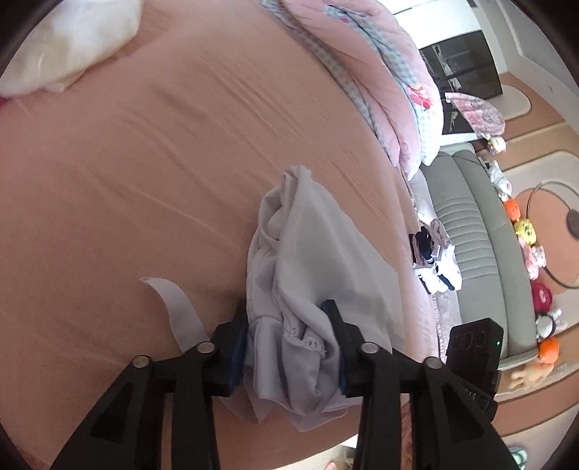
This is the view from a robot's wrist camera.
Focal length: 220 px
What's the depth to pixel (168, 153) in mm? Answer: Roughly 107 mm from the viewpoint.
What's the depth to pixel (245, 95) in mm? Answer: Roughly 181 mm from the viewpoint.
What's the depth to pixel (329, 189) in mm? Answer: Roughly 250 mm from the viewpoint.
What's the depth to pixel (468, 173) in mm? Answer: Roughly 1107 mm from the viewpoint.
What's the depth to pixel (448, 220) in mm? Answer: Roughly 1070 mm from the viewpoint.
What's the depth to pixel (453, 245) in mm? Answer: Roughly 441 mm from the viewpoint.
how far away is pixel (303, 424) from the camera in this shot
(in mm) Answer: 94 mm or so.
